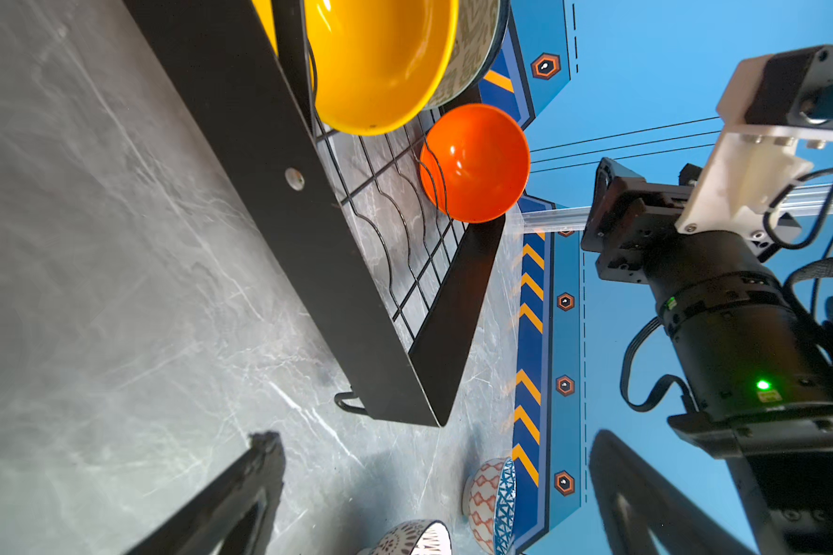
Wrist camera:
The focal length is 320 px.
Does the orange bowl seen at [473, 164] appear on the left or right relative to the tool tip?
right
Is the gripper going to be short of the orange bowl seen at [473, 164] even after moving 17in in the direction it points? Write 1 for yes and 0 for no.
0
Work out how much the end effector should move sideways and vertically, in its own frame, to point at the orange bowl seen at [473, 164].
right: 1.6in, up: 1.2in
